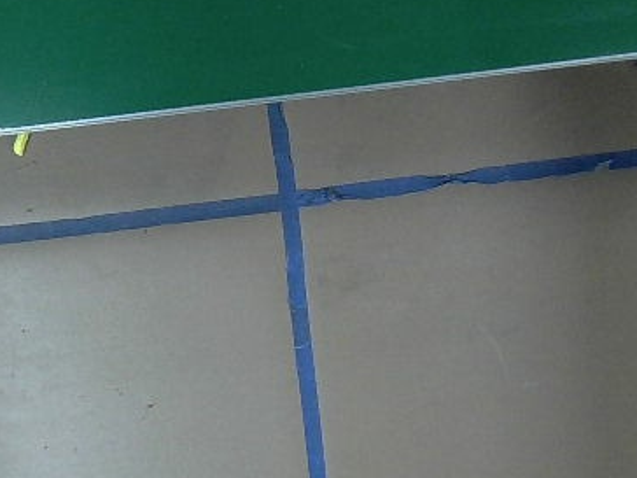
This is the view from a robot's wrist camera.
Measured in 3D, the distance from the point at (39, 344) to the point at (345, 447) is 19.2 centimetres.
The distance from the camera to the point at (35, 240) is 45.7 centimetres.
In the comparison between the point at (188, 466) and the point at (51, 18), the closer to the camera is the point at (51, 18).
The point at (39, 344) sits 46.1 centimetres from the camera.
